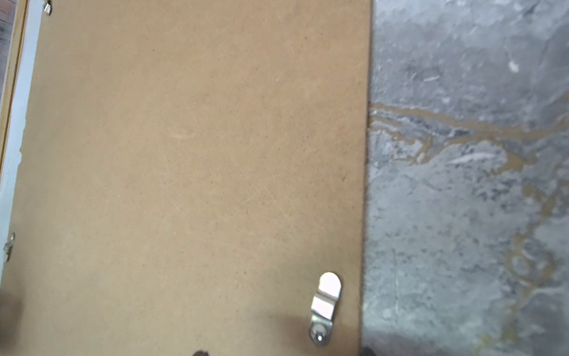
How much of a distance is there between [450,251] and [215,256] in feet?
0.29

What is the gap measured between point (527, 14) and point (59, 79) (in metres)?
0.30

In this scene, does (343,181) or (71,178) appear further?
(71,178)

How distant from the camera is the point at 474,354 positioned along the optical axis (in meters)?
0.08

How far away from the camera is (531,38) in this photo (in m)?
0.08

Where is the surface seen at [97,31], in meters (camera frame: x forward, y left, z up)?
(0.223, 0.134, 0.098)

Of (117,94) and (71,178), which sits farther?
(71,178)

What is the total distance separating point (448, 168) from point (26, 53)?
0.49 m

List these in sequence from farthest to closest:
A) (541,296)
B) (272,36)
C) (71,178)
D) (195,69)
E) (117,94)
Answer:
(71,178), (117,94), (195,69), (272,36), (541,296)

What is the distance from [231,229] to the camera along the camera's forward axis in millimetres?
126

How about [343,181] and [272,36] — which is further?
[272,36]

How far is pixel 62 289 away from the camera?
198mm

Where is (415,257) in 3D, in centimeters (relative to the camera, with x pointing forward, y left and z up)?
(8.9, -3.8, -2.2)

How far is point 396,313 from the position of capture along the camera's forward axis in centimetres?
9.0

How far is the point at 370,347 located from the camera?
0.293 ft

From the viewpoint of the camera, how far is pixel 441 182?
0.09 meters

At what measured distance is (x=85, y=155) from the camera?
0.670 ft

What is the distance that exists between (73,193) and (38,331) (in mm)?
98

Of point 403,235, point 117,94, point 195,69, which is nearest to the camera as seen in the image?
point 403,235

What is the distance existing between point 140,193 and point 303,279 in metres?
0.10

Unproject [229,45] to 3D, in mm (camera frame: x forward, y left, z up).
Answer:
(142, 25, 56)

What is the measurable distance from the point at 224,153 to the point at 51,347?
185 mm

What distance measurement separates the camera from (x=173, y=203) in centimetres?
14.7
